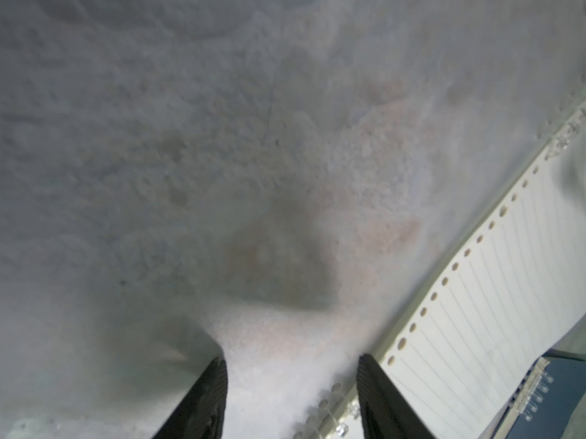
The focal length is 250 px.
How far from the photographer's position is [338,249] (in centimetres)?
10.6

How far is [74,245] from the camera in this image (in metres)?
0.070

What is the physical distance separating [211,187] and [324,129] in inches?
1.76

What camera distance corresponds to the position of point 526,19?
0.377 feet

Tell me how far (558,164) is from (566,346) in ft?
0.651

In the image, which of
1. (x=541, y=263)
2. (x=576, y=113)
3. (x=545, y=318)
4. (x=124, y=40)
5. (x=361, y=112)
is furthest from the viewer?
(x=545, y=318)

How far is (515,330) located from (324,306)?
17.6 centimetres

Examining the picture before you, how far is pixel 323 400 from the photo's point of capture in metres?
0.126

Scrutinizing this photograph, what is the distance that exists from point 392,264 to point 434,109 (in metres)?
0.068

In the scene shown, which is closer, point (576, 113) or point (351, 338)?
point (351, 338)

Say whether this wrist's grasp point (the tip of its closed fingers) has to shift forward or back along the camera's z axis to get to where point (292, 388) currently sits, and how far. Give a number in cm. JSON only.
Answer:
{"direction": "forward", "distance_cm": 2.1}

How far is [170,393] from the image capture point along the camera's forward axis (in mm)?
93

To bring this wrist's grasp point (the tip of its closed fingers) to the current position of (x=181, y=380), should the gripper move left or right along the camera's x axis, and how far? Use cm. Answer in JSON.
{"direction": "left", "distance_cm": 4.3}

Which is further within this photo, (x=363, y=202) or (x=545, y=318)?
(x=545, y=318)

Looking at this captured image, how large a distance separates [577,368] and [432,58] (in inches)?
14.08

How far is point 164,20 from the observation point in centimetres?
6.6

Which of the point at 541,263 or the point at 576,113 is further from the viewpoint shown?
the point at 541,263

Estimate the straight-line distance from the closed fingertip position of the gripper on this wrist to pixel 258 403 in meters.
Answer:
0.035

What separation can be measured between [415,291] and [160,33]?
147mm

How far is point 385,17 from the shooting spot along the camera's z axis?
0.089m

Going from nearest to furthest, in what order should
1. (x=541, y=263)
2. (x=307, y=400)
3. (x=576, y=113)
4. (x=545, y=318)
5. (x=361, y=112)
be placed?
(x=361, y=112) < (x=307, y=400) < (x=576, y=113) < (x=541, y=263) < (x=545, y=318)

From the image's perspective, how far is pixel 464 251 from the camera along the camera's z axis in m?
0.137

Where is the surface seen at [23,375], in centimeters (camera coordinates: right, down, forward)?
(-8.2, 4.4, 7.3)

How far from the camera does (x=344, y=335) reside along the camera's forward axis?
0.121 meters

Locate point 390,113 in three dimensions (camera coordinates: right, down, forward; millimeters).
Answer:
(39, -40, 99)

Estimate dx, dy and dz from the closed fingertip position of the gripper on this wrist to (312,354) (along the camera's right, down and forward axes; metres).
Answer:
(0.009, 0.008, 0.021)

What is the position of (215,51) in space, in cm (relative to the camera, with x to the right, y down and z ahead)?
(-2.2, -4.6, 7.2)
